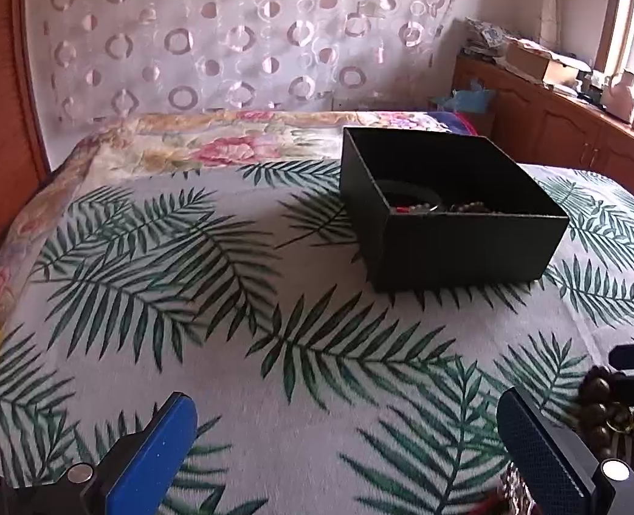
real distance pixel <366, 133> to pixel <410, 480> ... 24 centimeters.
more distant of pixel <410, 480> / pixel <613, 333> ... Pixel <613, 333>.
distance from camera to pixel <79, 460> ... 13 centimeters.
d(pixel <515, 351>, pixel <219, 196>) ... 25 centimeters.
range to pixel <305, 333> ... 20 centimeters.
